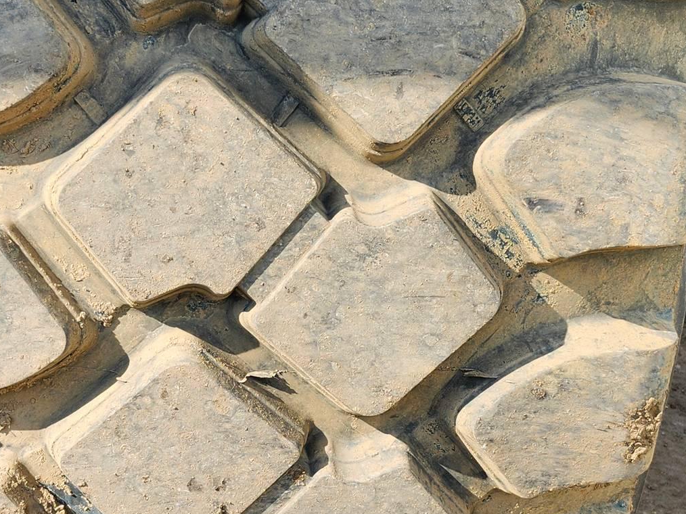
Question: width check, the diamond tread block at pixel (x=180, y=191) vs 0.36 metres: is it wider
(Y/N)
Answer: N

